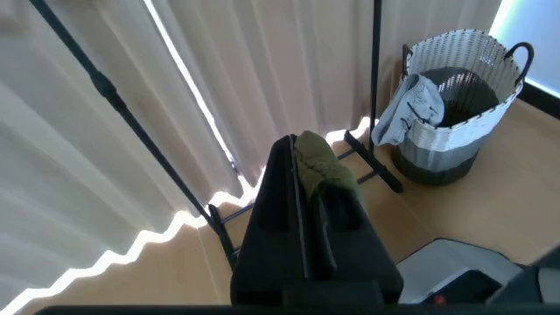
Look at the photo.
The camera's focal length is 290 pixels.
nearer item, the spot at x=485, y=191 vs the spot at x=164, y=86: The spot at x=164, y=86
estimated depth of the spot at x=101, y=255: 49.4 in
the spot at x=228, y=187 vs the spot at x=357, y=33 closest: The spot at x=357, y=33
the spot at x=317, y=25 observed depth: 38.4 in
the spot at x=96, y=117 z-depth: 33.7 in
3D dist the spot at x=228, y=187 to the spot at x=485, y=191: 41.9 in
